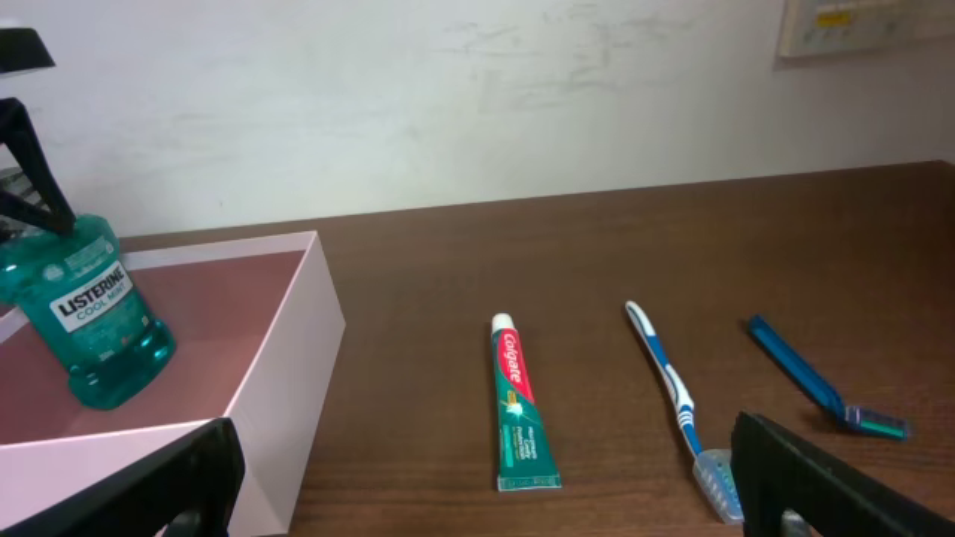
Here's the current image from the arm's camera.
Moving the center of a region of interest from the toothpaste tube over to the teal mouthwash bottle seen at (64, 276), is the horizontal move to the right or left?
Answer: left
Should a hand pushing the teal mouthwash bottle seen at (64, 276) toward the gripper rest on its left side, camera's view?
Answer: yes
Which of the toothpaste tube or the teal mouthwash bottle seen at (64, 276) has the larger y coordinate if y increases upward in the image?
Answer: the teal mouthwash bottle
